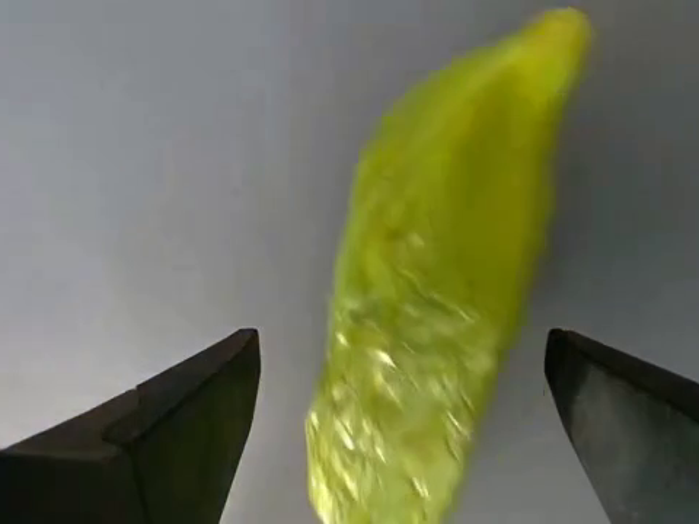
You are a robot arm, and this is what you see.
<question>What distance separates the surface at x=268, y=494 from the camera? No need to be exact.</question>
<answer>7 inches</answer>
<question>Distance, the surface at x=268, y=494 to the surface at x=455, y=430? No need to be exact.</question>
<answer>4 inches</answer>
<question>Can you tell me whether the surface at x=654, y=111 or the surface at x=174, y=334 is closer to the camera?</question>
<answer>The surface at x=654, y=111</answer>
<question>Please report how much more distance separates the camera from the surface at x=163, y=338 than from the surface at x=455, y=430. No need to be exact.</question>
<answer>2 inches</answer>
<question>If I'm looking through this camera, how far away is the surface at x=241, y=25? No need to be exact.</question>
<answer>4 inches</answer>
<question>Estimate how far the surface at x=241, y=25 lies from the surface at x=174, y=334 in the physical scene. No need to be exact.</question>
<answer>4 inches</answer>
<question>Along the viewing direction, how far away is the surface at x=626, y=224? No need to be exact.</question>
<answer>4 inches</answer>
